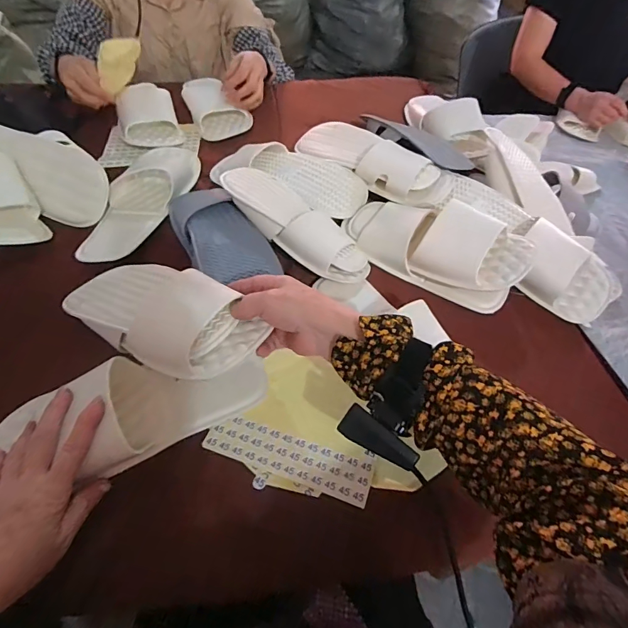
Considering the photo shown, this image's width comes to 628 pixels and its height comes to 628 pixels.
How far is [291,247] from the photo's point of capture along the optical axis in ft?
1.743

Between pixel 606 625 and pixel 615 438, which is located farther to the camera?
pixel 615 438

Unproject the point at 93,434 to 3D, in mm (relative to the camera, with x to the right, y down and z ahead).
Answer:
(-192, 104, 375)

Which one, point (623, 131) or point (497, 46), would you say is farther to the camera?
point (497, 46)

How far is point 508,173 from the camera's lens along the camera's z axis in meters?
0.602

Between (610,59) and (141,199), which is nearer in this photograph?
(141,199)

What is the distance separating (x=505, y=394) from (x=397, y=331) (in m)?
0.096

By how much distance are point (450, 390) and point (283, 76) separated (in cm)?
90.9

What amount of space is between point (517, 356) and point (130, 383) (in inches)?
18.01

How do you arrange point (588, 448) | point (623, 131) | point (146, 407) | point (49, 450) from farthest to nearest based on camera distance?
point (623, 131) > point (146, 407) > point (49, 450) > point (588, 448)

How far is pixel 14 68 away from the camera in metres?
1.193

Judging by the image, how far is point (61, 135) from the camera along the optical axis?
607mm

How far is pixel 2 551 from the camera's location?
32.1 centimetres

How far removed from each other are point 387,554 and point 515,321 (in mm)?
359

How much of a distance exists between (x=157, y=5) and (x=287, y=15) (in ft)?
5.859

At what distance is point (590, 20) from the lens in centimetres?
110.7

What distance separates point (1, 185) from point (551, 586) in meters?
0.738

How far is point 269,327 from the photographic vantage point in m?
0.389

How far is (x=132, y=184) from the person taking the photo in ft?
2.133

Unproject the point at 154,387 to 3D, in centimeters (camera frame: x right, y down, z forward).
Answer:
(-17.1, 7.7, 45.5)

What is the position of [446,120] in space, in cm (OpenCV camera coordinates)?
(25.9, -37.6, 74.7)

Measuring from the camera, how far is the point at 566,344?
1.684ft

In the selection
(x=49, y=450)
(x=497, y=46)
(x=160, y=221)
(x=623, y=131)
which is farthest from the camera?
(x=497, y=46)
